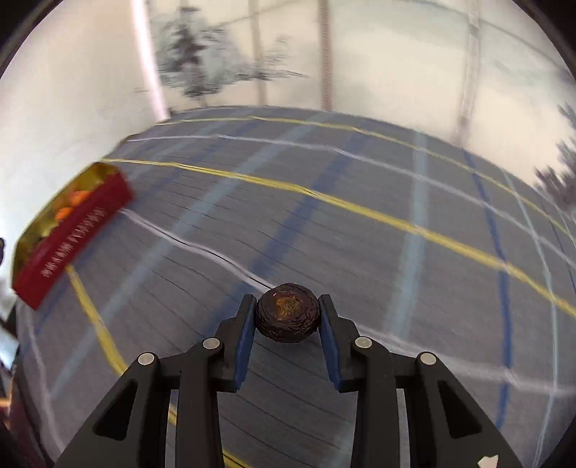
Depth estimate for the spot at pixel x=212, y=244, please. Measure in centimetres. That's 18.0 cm.
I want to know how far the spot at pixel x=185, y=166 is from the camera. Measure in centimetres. It's roughly 28.9 cm from the lens.
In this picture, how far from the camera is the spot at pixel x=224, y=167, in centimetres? Roughly 27.0 cm from the viewpoint.
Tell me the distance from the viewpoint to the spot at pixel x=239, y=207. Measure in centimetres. Approximately 21.0 cm.
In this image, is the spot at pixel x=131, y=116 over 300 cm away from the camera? no
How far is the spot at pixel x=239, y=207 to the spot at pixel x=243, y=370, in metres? The distance is about 0.163 m.
